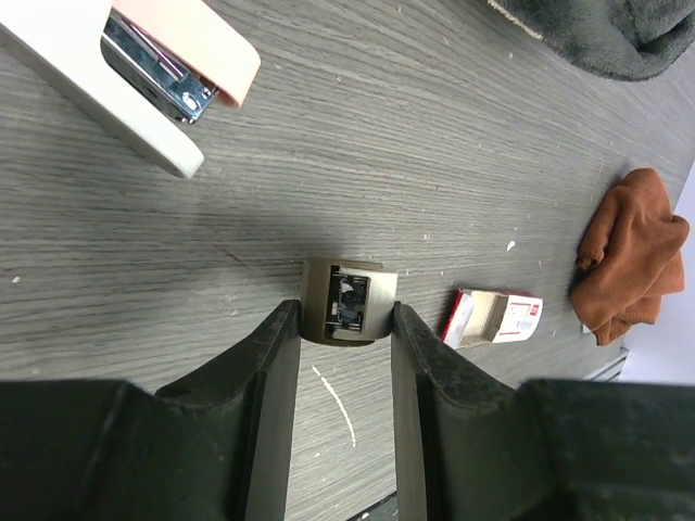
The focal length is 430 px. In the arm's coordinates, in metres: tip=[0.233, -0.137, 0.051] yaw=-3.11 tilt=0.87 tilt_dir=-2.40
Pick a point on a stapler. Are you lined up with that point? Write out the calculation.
Stapler: pixel (143, 64)
Spot straight below the gripper: (276, 276)
Offset right in the picture ≈ -0.050 m
Offset up in the picture ≈ 0.077 m
Picture right, in the arm's axes = (cos(yaw), sin(yaw)) = (cos(-3.11), sin(-3.11)) = (-1.000, -0.032)
Picture up, in the arm's axes = (-sin(yaw), cos(yaw)) = (0.032, -1.000)
Move = offset right × picture right + offset up × picture up = -0.050 × (-1.000, -0.032) + 0.077 × (0.032, -1.000) = (0.052, -0.075) m
Goal = tip + move = (0.233, -0.137) + (0.052, -0.075) = (0.285, -0.212) m
Length of the move = √(0.052² + (-0.075)²) = 0.091 m
Lined up (within 0.02 m)? 0.091 ≥ 0.02, so no
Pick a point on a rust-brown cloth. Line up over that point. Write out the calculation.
Rust-brown cloth: pixel (628, 255)
Spot straight below the gripper: (276, 276)
Offset right in the picture ≈ 0.374 m
Offset up in the picture ≈ -0.068 m (measured parallel to the ground, though from here the point appears above the landing spot)
Picture right, in the arm's axes = (cos(yaw), sin(yaw)) = (cos(-3.11), sin(-3.11)) = (-1.000, -0.032)
Picture up, in the arm's axes = (-sin(yaw), cos(yaw)) = (0.032, -1.000)
Move = offset right × picture right + offset up × picture up = 0.374 × (-1.000, -0.032) + (-0.068) × (0.032, -1.000) = (-0.376, 0.056) m
Goal = tip + move = (0.233, -0.137) + (-0.376, 0.056) = (-0.143, -0.081) m
Length of the move = √((-0.376)² + 0.056²) = 0.380 m
Lined up to begin with (within 0.02 m)? 0.380 ≥ 0.02, so no
